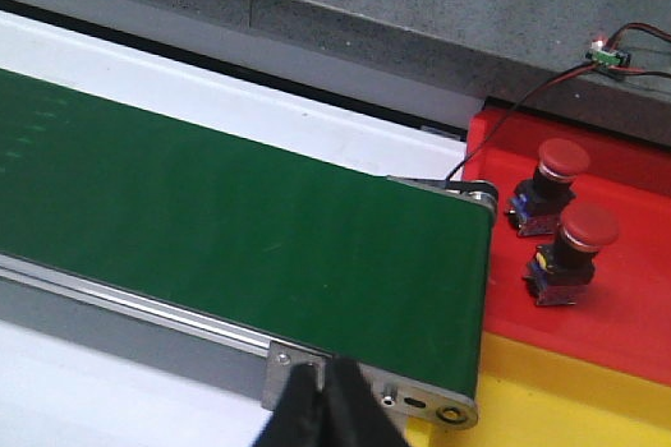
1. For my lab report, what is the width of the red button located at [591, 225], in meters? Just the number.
0.036
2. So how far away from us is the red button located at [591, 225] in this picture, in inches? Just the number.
16.3
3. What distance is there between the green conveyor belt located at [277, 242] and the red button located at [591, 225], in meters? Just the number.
0.206
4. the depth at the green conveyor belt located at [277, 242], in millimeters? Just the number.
377
